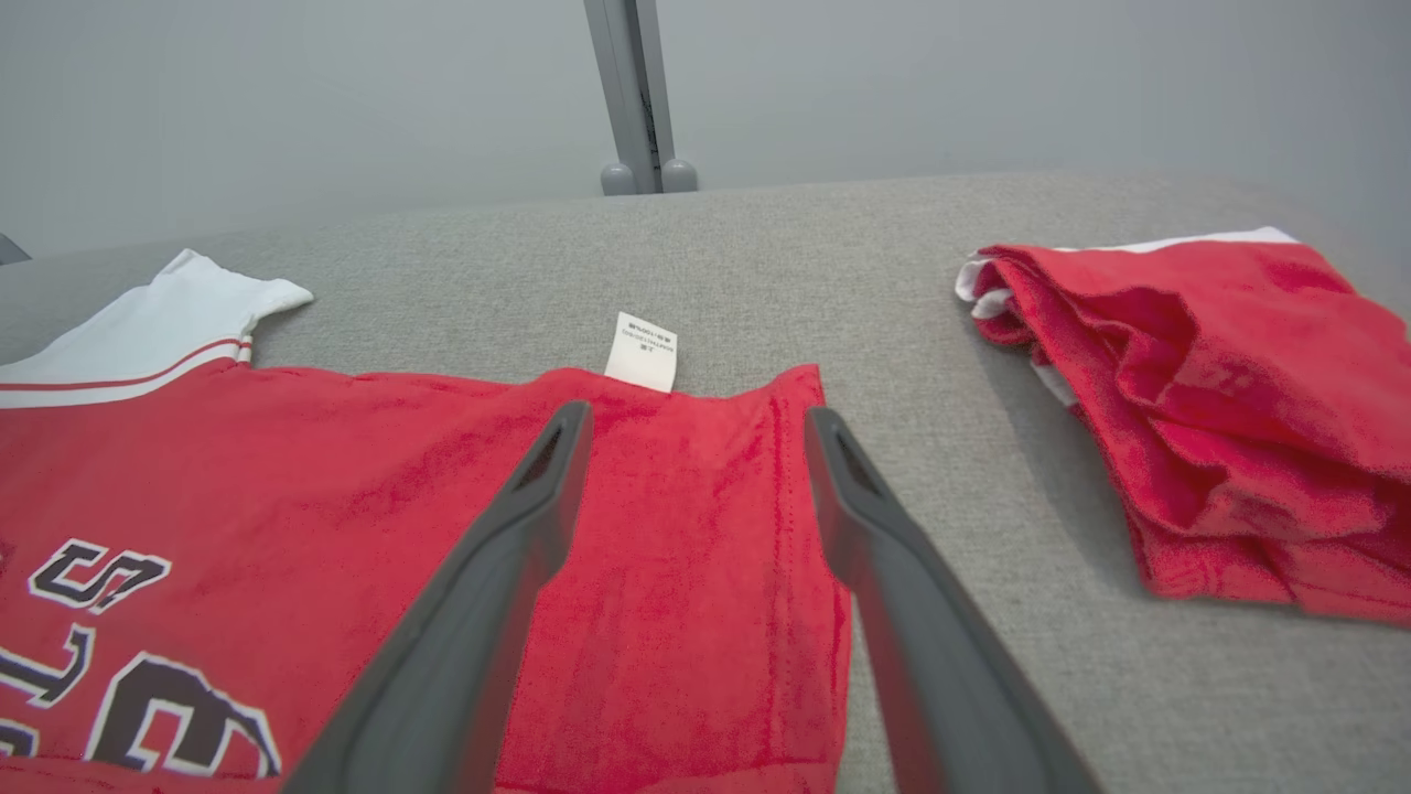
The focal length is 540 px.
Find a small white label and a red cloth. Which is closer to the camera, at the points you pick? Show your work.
Small white label: at (643, 350), depth ≈ 20.2 cm
Red cloth: at (684, 551), depth ≈ 16.4 cm
Comparison: 16.4 < 20.2
Closer to the camera: red cloth
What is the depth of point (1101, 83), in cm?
50.4
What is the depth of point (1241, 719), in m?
0.130
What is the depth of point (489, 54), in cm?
52.2
